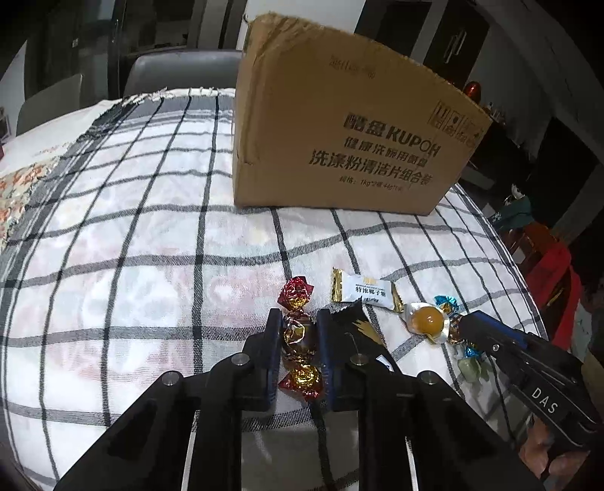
From the look of it, the cardboard box @ [340, 132] is 144 millimetres from the camera.
The real-world distance between the orange jelly cup @ [427, 319] and the black cracker packet @ [359, 325] is approximately 59 millimetres.
Relative to the camera, the black cracker packet @ [359, 325] sits at a depth of 135 millimetres.
The distance separating the white-and-gold packet @ [364, 293] and the cardboard box @ [340, 132] is roughly 113 millimetres.
Comparing pixel [332, 441] with the white-and-gold packet @ [364, 293], the nearer to the camera is pixel [332, 441].
The depth of the red-and-gold twist candy @ [298, 334] is 111 millimetres.
The picture puts the orange jelly cup @ [427, 319] at a depth of 149 millimetres.
Straight-line distance, pixel [332, 441] to the red-and-gold twist candy @ [298, 334]: 66 millimetres.
